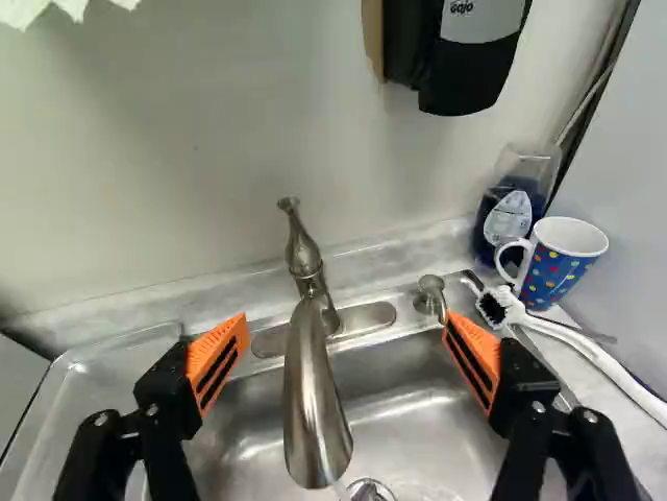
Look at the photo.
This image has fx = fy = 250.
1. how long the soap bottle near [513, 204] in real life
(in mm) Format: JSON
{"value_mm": 204}
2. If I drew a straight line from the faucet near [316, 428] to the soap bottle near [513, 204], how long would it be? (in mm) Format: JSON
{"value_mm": 402}
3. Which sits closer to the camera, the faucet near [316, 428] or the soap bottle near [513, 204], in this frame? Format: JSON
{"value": "faucet"}
